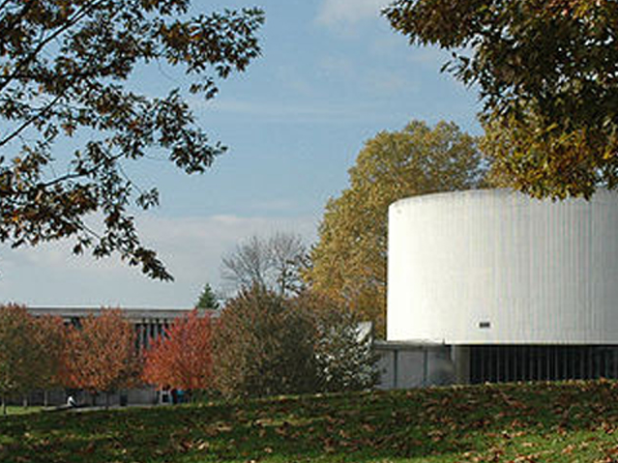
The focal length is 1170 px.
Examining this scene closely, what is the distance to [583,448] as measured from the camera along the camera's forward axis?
39.1 ft

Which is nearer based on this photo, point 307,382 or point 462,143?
point 307,382

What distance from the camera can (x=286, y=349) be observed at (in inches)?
1524

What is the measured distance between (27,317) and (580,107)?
4997cm

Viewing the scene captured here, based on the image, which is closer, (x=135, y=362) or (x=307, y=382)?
(x=307, y=382)

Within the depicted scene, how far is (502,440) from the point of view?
12.7 metres

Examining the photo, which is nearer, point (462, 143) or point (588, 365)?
point (588, 365)

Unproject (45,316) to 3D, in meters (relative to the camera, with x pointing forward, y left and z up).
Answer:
(63.89, 14.32, -4.66)

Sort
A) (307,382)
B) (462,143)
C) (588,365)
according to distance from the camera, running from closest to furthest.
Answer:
(307,382)
(588,365)
(462,143)

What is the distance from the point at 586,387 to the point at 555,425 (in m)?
4.48

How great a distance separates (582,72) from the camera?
1215 centimetres

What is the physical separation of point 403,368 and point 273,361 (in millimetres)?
18383

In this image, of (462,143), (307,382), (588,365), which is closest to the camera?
(307,382)

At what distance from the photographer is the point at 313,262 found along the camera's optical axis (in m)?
65.7

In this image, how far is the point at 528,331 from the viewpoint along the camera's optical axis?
169 ft

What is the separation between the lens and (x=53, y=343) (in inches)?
2295

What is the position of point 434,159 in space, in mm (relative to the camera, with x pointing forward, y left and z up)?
(63587, -6822, 3858)

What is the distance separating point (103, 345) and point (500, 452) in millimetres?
49842

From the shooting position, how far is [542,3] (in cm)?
1229

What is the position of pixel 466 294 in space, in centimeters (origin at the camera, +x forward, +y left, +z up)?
(5269, -713, -285)

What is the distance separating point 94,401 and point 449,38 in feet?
185

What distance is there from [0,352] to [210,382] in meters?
14.2

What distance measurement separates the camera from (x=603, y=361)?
53580 mm
